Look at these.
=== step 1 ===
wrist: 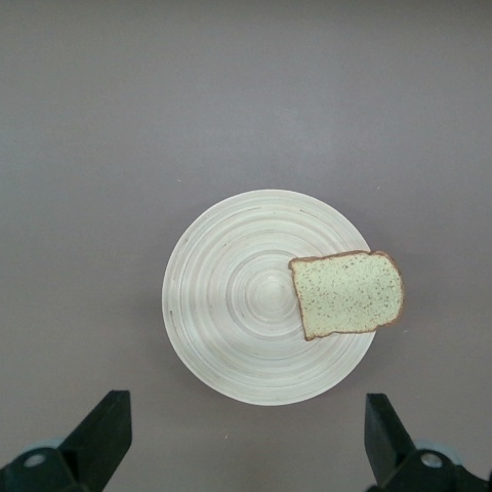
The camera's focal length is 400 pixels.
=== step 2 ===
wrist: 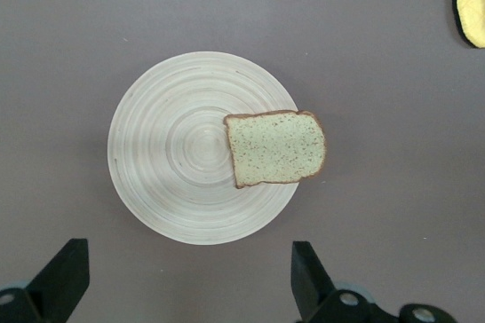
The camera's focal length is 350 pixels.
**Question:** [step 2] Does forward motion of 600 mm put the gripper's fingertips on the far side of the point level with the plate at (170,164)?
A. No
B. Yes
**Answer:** B

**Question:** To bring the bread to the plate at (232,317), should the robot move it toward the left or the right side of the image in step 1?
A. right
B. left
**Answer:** B

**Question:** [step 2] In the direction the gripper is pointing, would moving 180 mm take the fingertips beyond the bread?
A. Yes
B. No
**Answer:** B

